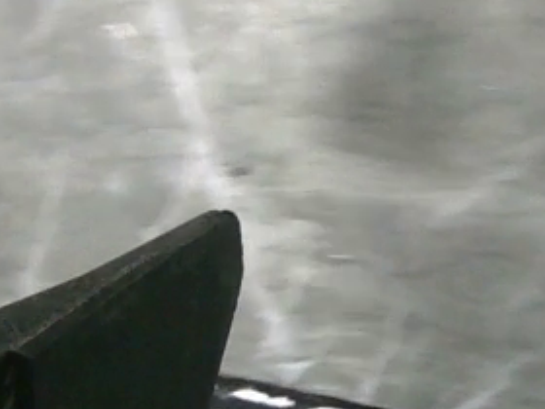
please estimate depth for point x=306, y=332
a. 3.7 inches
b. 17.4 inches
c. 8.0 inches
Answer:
c
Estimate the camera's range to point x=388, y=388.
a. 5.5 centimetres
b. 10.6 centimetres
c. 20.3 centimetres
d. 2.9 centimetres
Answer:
c
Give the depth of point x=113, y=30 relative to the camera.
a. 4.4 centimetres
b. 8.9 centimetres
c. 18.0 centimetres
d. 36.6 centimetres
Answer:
c
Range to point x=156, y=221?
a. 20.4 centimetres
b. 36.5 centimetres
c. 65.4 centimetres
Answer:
a
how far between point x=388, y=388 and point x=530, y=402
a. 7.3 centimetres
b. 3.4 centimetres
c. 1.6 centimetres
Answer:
b
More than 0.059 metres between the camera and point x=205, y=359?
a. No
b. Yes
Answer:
b
